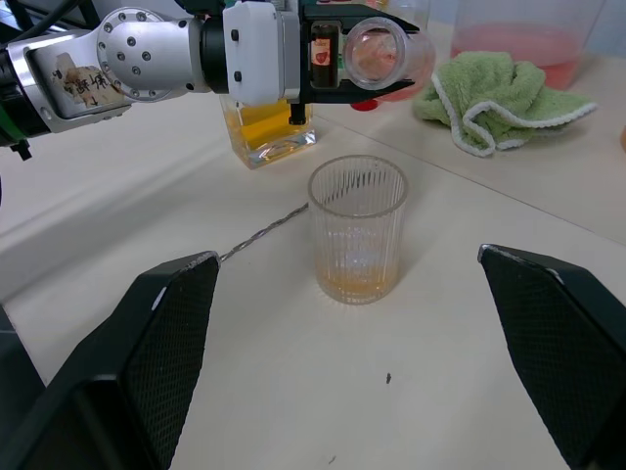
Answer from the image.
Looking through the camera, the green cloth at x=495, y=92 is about 40.9 centimetres away.
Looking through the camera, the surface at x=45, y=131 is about 26.4 centimetres away.
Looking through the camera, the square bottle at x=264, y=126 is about 41.1 centimetres away.
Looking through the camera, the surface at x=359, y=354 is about 26.9 centimetres away.
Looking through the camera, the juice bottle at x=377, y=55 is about 22.3 centimetres away.
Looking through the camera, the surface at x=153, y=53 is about 23.8 centimetres away.
